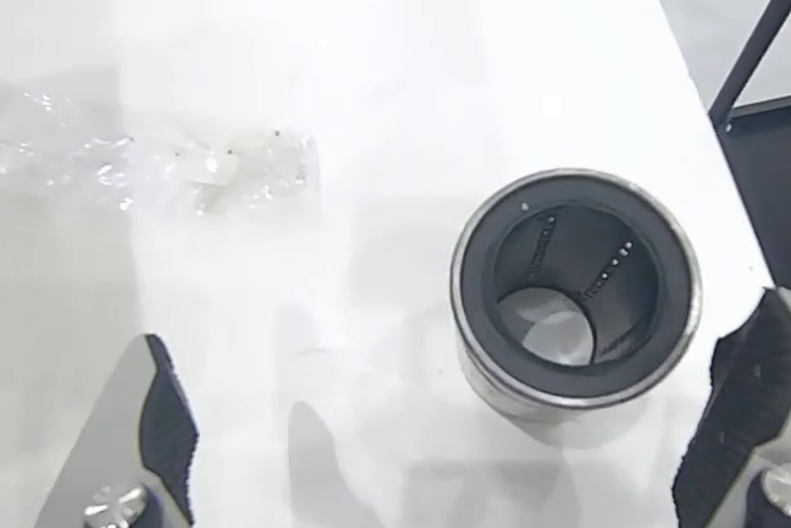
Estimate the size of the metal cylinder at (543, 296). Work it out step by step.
Actual size ~ 5.5 cm
Opposite edges: (453, 313), (697, 270)
Size in pixels = sqrt((697 - 453)**2 + (313 - 270)**2) = 248 px
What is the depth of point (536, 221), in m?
0.141
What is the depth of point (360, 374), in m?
0.187
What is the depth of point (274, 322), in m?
0.192
